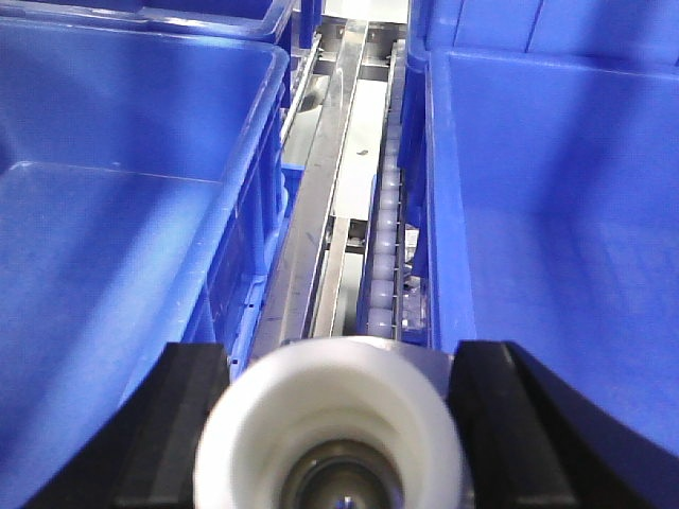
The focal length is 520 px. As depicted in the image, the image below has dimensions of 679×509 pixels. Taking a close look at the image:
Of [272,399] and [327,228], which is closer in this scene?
[272,399]

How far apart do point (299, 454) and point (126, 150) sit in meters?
0.532

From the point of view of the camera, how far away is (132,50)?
48.6 cm

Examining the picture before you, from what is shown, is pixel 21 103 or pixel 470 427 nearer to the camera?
pixel 470 427

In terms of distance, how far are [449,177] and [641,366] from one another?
253 millimetres

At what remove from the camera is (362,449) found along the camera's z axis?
100mm

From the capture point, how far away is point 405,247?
1.785 ft

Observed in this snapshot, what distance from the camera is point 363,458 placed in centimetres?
9.9

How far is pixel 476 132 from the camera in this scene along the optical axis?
492 millimetres

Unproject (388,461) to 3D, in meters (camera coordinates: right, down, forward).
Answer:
(0.009, 0.042, 0.098)

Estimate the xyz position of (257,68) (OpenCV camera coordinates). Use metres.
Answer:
(-0.075, -0.156, 0.477)

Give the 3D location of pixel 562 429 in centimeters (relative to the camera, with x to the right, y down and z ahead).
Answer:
(3.4, 2.9, 7.9)

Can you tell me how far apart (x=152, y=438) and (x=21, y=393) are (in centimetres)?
38.4

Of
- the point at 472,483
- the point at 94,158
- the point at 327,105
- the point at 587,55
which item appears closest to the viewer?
the point at 472,483

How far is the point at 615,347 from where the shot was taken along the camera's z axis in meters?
0.445

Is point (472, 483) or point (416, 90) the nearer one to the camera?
point (472, 483)

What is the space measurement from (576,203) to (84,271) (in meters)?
0.487

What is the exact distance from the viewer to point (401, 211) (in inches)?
22.77

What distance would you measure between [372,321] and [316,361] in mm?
379

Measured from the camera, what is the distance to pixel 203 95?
1.676 feet

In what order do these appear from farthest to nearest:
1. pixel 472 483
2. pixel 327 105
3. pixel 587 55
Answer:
1. pixel 327 105
2. pixel 587 55
3. pixel 472 483

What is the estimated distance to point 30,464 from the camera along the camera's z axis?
0.353 m

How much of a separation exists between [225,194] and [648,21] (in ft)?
1.258
